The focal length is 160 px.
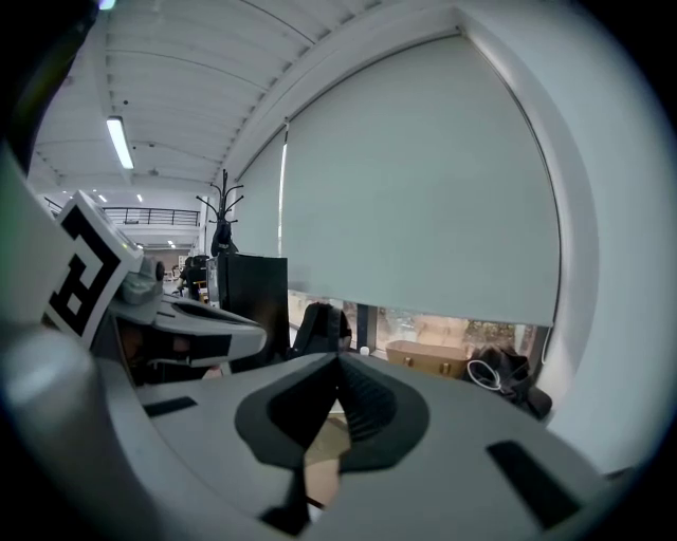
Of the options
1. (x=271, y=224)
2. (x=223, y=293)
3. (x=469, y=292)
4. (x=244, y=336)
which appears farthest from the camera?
(x=271, y=224)

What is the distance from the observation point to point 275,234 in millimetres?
1366

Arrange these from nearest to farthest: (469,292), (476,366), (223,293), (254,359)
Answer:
(476,366), (469,292), (223,293), (254,359)

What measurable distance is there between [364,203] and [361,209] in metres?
0.037

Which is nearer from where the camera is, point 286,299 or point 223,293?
point 223,293

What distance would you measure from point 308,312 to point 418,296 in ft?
2.118

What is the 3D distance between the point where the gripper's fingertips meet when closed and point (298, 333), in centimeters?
88.0

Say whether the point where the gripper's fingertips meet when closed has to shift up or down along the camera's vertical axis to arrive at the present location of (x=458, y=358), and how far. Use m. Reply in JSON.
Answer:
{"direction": "down", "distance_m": 0.259}

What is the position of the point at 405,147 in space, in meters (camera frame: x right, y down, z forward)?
(0.319, -0.604, 0.623)

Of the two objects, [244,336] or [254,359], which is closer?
[244,336]

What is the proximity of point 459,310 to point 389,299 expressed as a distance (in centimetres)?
30.4

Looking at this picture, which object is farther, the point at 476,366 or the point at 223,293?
the point at 223,293

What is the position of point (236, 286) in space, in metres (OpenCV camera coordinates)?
(-0.494, 0.071, 0.686)

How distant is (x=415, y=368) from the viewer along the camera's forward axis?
0.532m

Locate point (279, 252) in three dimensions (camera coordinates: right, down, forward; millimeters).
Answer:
(-517, -174, 1325)

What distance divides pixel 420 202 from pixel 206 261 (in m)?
1.187

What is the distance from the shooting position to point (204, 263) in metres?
1.992

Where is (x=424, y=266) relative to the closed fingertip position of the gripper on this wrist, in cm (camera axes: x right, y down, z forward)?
(36.2, -7.5, 51.3)

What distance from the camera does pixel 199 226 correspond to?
4.874 m

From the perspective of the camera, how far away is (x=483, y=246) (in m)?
0.470

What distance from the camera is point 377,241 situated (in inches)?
29.69

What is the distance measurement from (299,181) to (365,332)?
1.175m

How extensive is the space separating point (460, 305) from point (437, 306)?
9.3 centimetres

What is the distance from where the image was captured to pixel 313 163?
40.36 inches

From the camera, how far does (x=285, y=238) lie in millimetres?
1262

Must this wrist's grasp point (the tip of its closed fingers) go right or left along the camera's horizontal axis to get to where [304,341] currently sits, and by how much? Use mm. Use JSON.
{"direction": "left", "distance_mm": 196}

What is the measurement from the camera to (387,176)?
0.696 metres
